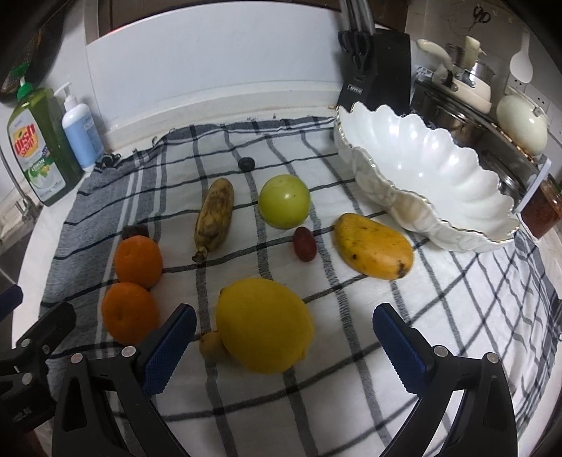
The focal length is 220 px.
distance from the mango near column 372, row 251 to the spotted banana near column 215, row 216	132mm
which farther the checked cloth near column 439, row 316 or the dark berry near column 247, row 163	the dark berry
distance camera to the green apple near column 285, row 201	180mm
camera range to the knife block near column 376, row 70	280mm
